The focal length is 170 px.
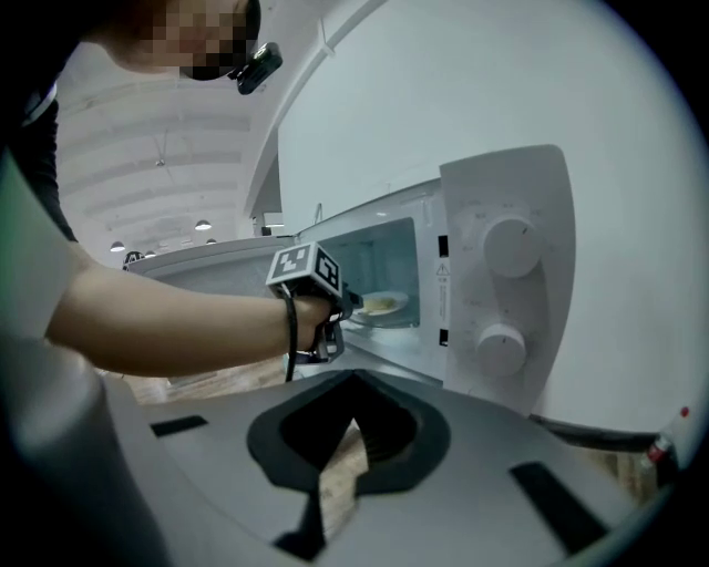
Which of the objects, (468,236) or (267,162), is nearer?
(468,236)

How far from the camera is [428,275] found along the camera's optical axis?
19.1 cm

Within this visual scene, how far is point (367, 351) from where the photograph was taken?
310 millimetres

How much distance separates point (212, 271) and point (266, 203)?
3.92 m

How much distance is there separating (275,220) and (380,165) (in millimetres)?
4697

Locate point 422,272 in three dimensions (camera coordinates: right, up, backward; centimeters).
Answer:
(8.1, 1.7, -19.7)

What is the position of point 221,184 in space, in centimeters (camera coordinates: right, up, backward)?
(-393.8, 297.4, -363.3)

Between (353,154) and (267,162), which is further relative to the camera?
(267,162)

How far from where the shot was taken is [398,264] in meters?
0.48

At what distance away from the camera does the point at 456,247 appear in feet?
0.42

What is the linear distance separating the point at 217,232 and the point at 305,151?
223.50 inches

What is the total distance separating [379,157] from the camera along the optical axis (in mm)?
545

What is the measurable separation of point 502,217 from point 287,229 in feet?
5.05

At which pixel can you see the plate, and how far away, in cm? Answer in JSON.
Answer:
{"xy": [400, 300], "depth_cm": 40.7}

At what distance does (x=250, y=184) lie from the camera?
91.30 inches

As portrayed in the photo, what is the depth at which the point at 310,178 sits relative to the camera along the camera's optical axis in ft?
3.08

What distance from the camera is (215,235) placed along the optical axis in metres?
4.50

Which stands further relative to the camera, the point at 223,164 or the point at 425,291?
the point at 223,164
